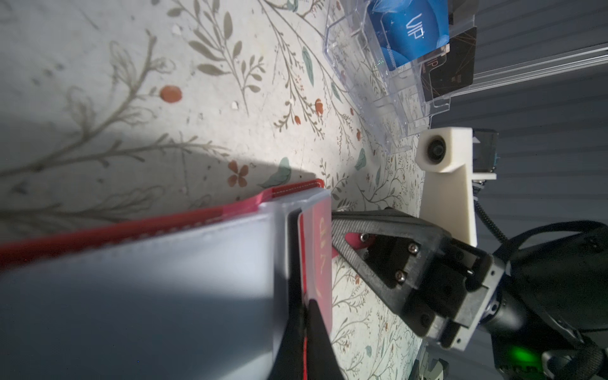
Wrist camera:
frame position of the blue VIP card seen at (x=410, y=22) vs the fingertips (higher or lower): higher
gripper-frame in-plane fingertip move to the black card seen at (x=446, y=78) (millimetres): right by 170 / up by 85
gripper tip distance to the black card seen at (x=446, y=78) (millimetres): 291
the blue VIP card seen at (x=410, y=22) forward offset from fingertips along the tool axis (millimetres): 158
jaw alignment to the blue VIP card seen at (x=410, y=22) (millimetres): right by 90 / up by 125
